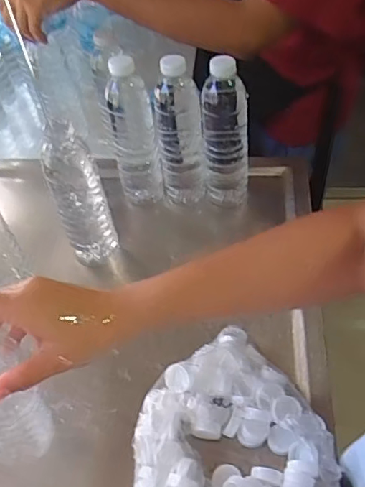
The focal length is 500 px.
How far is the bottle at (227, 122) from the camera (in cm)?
67.1
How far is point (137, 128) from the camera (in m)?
0.647
